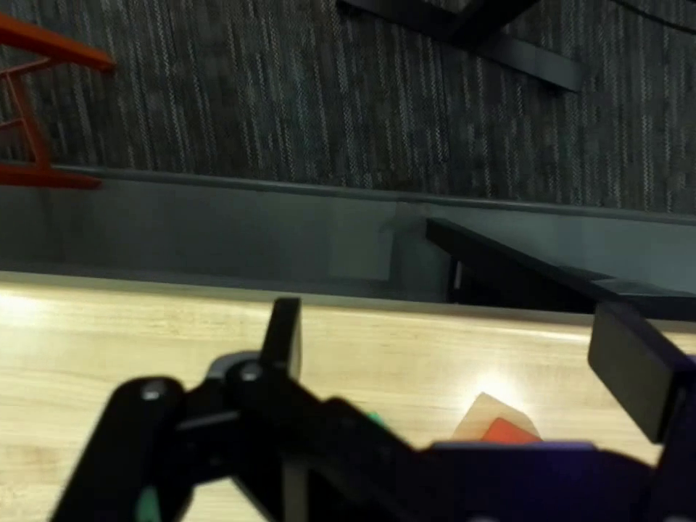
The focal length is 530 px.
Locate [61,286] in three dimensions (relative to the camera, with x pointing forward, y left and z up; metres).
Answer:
(0.333, 0.179, -0.016)

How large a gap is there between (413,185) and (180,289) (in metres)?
1.05

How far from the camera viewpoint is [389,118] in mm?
1308

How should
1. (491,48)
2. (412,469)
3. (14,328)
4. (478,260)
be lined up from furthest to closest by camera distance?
(491,48) > (478,260) > (14,328) > (412,469)

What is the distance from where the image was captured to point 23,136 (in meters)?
1.28

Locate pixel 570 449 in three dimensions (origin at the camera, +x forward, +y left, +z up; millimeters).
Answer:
(96, -40, -34)

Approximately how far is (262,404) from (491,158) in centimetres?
131.8

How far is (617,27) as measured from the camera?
1291 millimetres

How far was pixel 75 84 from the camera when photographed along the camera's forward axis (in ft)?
4.21

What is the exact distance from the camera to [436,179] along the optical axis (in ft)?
4.39

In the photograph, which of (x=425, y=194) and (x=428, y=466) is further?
(x=425, y=194)

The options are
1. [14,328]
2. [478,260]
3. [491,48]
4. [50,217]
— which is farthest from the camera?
[50,217]

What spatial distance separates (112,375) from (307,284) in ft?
3.39

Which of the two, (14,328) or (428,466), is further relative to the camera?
(14,328)

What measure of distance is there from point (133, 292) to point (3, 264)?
1259mm

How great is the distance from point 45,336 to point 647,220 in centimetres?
142.4

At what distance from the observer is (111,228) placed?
1.34m

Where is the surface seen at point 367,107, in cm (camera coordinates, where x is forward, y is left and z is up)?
(130.2, -4.9, 37.6)

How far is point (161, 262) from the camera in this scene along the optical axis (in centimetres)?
135.8

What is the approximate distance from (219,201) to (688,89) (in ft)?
3.95

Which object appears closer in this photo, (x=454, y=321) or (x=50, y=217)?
(x=454, y=321)

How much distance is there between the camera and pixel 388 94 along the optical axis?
4.257ft

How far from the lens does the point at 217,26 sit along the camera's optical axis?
49.77 inches
